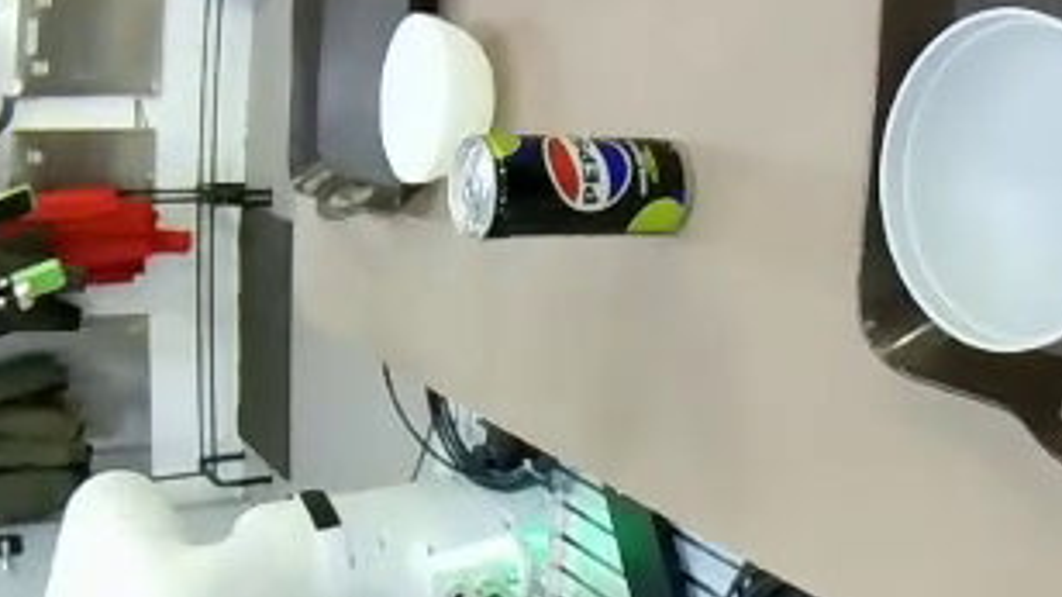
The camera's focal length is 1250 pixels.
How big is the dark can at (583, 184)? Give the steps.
True size ~ 12.1 cm
Opposite edges: (449, 184), (687, 184)
Apparent size = 687 - 449 = 238 px
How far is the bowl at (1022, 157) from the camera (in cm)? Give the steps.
True size ~ 11.5 cm
Opposite edges: (1025, 12), (1025, 350)
Apparent size = 350 - 12 = 338 px
Depth = focal length * true size / apparent size = 1250 * 11.5 / 338 = 42.5 cm
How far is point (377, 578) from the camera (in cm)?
102.2
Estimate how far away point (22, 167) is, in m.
3.70
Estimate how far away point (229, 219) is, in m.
4.13
